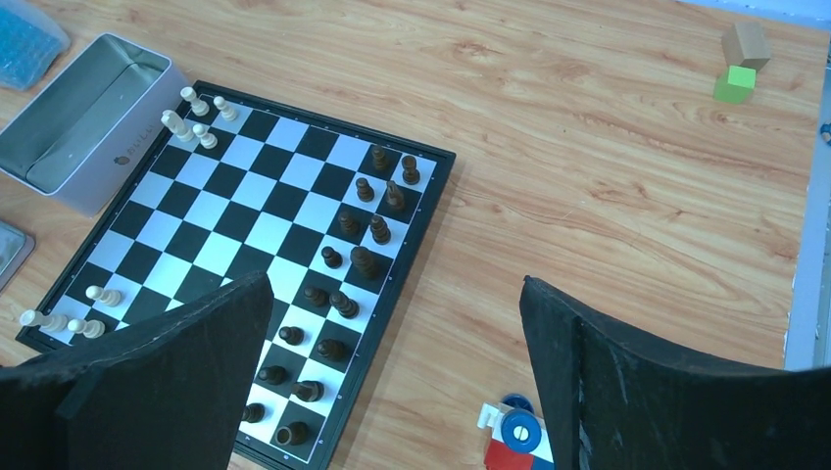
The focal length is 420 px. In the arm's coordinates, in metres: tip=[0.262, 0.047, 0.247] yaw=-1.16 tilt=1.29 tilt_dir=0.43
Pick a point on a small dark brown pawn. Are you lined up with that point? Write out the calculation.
Small dark brown pawn: at (379, 229)
Going straight down, the gripper lands at: (424, 361)
Error right in the picture ≈ -0.035 m
Error up in the picture ≈ 0.103 m
Picture right, in the arm's axes = (cos(yaw), sin(yaw)) = (cos(-1.16), sin(-1.16)) = (0.399, -0.917)
Picture up, in the arm's axes = (-sin(yaw), cos(yaw)) = (0.917, 0.399)
Move = error right * picture right + error up * picture up = -0.035 * (0.399, -0.917) + 0.103 * (0.917, 0.399) = (0.080, 0.073) m
Target = tip + move = (0.262, 0.047) + (0.080, 0.073) = (0.342, 0.120) m
Length of the move = sqrt(0.080^2 + 0.073^2) = 0.108 m
Lined up (within 0.02 m)? 0.108 >= 0.02, so no
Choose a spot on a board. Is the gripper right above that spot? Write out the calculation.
Board: at (220, 212)
Going straight down, the gripper lands at: (424, 361)
Error right in the picture ≈ -0.199 m
Error up in the picture ≈ 0.140 m
Picture right, in the arm's axes = (cos(yaw), sin(yaw)) = (cos(-1.16), sin(-1.16)) = (0.399, -0.917)
Picture up, in the arm's axes = (-sin(yaw), cos(yaw)) = (0.917, 0.399)
Move = error right * picture right + error up * picture up = -0.199 * (0.399, -0.917) + 0.140 * (0.917, 0.399) = (0.049, 0.238) m
Target = tip + move = (0.262, 0.047) + (0.049, 0.238) = (0.311, 0.285) m
Length of the move = sqrt(0.049^2 + 0.238^2) = 0.243 m
Lined up (within 0.02 m)? 0.243 >= 0.02, so no
